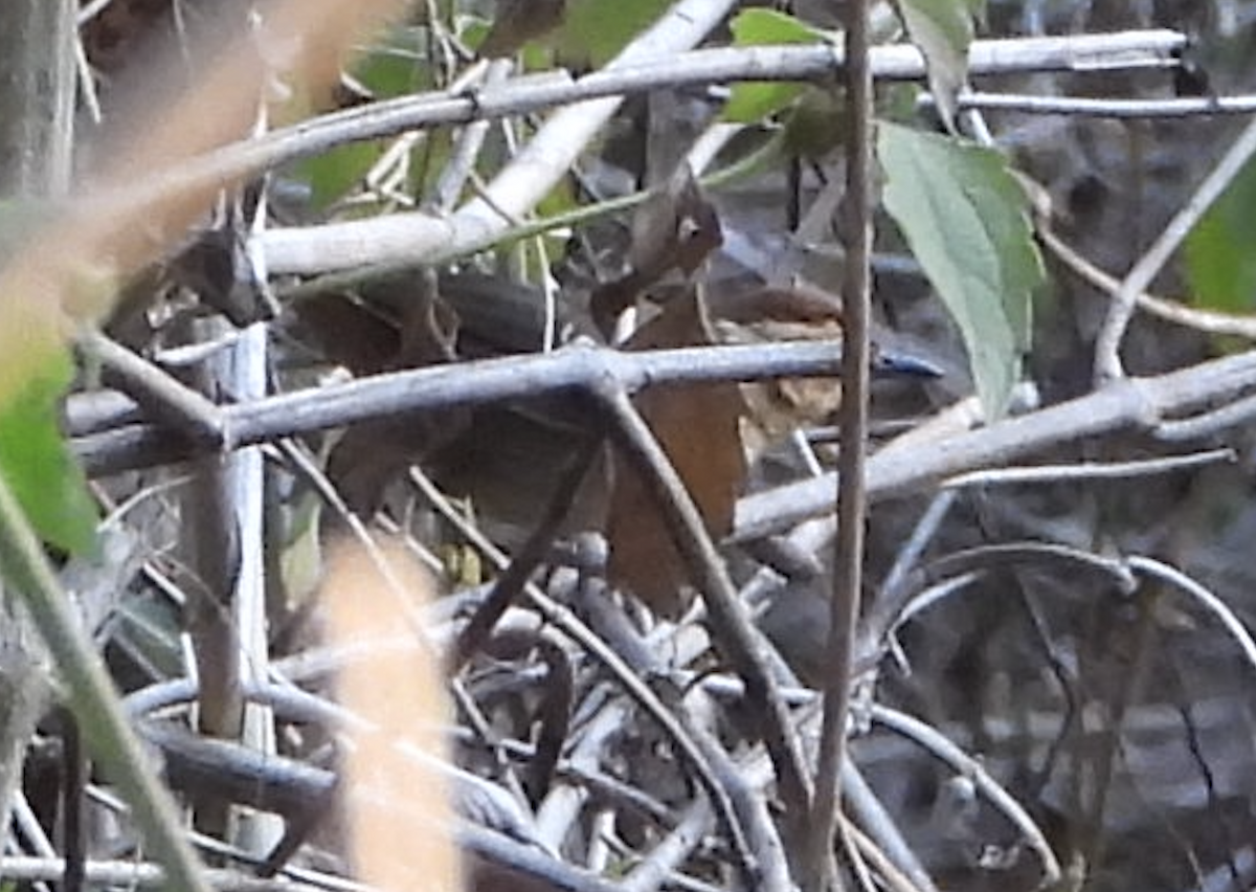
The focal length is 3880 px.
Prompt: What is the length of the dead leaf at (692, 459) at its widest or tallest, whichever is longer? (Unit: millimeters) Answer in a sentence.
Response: It measures roughly 78 mm.

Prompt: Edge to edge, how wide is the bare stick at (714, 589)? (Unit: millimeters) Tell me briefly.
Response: Around 6 mm, I'd say.

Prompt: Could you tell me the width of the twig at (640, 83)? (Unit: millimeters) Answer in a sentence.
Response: I'd put it at 7 mm.

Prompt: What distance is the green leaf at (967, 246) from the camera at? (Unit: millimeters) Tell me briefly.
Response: Looks like 816 mm.

